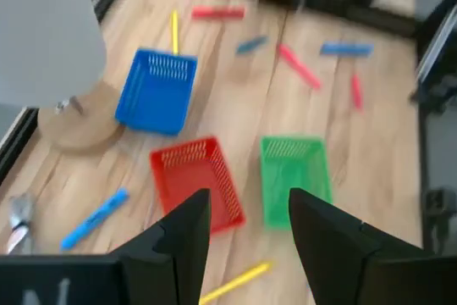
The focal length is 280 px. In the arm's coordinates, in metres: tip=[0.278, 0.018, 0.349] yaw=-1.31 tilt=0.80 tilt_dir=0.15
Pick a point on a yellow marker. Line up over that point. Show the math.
Yellow marker: pixel (246, 276)
Where the gripper would land: (209, 265)
Offset right in the picture ≈ 0.059 m
Offset up in the picture ≈ -0.016 m
Picture right, in the arm's axes = (cos(yaw), sin(yaw)) = (cos(-1.31), sin(-1.31)) = (0.258, -0.966)
Picture up, in the arm's axes = (-sin(yaw), cos(yaw)) = (0.966, 0.258)
Move = offset right · picture right + offset up · picture up = 0.059 · (0.258, -0.966) + (-0.016) · (0.966, 0.258) = (0.000, -0.061) m
New position = tip + move = (0.278, 0.018) + (0.000, -0.061) = (0.278, -0.043) m
Distance to move = √(0.000² + (-0.061)²) = 0.061 m
Lined up before moving (within 0.02 m)? 0.061 ≥ 0.02, so no
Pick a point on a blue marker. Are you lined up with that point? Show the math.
Blue marker: pixel (112, 203)
Where the gripper would land: (209, 265)
Offset right in the picture ≈ -0.158 m
Offset up in the picture ≈ 0.090 m
Picture right, in the arm's axes = (cos(yaw), sin(yaw)) = (cos(-1.31), sin(-1.31)) = (0.258, -0.966)
Picture up, in the arm's axes = (-sin(yaw), cos(yaw)) = (0.966, 0.258)
Move = offset right · picture right + offset up · picture up = -0.158 · (0.258, -0.966) + 0.090 · (0.966, 0.258) = (0.046, 0.176) m
New position = tip + move = (0.278, 0.018) + (0.046, 0.176) = (0.324, 0.194) m
Distance to move = √(0.046² + 0.176²) = 0.182 m
Lined up (within 0.02 m)? 0.182 ≥ 0.02, so no
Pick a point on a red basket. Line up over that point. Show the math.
Red basket: pixel (188, 164)
Where the gripper would land: (209, 265)
Offset right in the picture ≈ -0.043 m
Offset up in the picture ≈ 0.168 m
Picture right, in the arm's axes = (cos(yaw), sin(yaw)) = (cos(-1.31), sin(-1.31)) = (0.258, -0.966)
Picture up, in the arm's axes = (-sin(yaw), cos(yaw)) = (0.966, 0.258)
Move = offset right · picture right + offset up · picture up = -0.043 · (0.258, -0.966) + 0.168 · (0.966, 0.258) = (0.151, 0.085) m
New position = tip + move = (0.278, 0.018) + (0.151, 0.085) = (0.429, 0.103) m
Distance to move = √(0.151² + 0.085²) = 0.173 m
Lined up before moving (within 0.02 m)? 0.173 ≥ 0.02, so no
